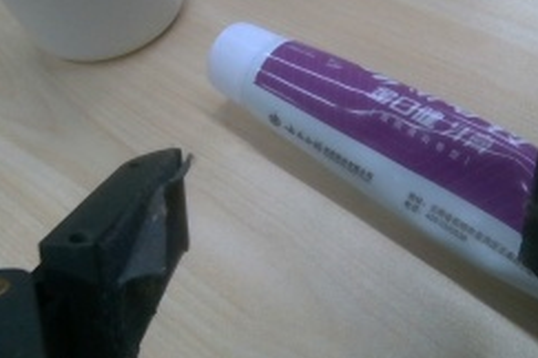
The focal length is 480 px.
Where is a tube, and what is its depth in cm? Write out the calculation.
Location: (437, 162)
Opposite edges: (372, 196), (427, 95)
Apparent span = sqrt((427 - 372)^2 + (196 - 95)^2) = 115 px
Real span: about 3.4 cm
Distance = focal length * real span / apparent span = 480 * 3.4 / 115 = 14.2 cm
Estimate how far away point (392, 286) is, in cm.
14.0
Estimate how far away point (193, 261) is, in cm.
15.0
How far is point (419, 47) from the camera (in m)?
0.192
